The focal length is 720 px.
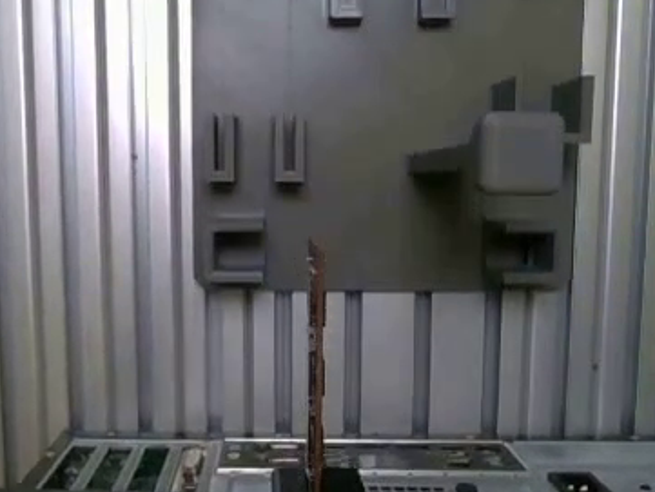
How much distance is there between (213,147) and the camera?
1.197ft

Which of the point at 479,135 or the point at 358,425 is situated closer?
the point at 479,135

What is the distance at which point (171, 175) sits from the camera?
15.33 inches

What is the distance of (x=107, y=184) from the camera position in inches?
15.24

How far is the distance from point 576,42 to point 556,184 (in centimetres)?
16.9

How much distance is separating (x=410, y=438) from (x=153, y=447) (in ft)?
0.472

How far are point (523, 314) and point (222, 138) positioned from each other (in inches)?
7.63

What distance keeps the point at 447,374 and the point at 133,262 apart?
7.39 inches

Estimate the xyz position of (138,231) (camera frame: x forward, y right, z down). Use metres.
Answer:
(0.391, -0.105, -0.008)

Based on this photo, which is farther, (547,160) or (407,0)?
(407,0)

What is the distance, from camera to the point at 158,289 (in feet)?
1.292

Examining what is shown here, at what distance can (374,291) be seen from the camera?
1.315ft

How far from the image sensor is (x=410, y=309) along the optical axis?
407 mm

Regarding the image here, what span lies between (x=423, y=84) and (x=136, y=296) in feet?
0.635

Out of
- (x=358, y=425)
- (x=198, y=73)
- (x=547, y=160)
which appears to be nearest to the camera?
(x=547, y=160)

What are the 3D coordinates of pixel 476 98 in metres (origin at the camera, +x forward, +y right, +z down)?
(0.393, 0.078, -0.078)

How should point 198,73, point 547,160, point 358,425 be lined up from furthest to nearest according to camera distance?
point 358,425 → point 198,73 → point 547,160

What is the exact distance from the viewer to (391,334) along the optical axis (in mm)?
408

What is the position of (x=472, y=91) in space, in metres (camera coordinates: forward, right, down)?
(0.392, 0.076, -0.081)

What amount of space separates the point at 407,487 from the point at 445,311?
10.7 cm

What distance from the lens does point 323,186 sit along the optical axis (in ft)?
1.281

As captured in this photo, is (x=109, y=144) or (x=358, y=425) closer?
(x=109, y=144)

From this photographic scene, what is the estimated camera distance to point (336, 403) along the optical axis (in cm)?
40.9
